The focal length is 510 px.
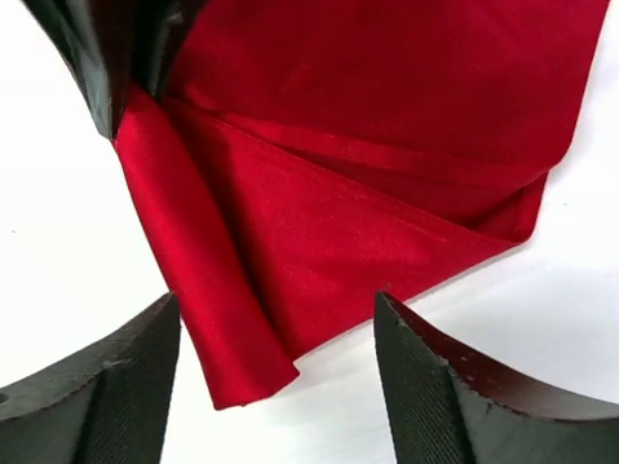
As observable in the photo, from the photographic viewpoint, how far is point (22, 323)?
0.218m

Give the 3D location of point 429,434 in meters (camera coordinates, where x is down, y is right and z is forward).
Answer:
(0.039, 0.023, 0.099)

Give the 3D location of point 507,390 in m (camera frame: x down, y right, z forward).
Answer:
(0.026, 0.032, 0.084)

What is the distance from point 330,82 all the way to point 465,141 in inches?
2.38

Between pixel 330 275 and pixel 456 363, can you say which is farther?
pixel 330 275

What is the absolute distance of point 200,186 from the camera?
0.198 metres

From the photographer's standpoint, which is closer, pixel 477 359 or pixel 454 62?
pixel 477 359

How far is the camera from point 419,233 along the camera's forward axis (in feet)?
0.689

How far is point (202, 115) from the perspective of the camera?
208mm

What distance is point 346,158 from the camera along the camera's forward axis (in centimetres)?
20.9

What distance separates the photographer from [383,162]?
0.210 m

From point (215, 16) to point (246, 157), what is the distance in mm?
59

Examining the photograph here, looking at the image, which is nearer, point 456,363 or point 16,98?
point 456,363

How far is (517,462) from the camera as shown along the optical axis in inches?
2.47

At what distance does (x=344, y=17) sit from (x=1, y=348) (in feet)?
0.682

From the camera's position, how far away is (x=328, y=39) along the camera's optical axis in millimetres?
207

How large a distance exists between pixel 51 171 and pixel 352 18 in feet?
0.468

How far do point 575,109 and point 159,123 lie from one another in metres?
0.165

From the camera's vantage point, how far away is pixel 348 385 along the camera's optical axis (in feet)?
0.719

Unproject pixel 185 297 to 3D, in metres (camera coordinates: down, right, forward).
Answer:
(0.026, -0.048, 0.194)
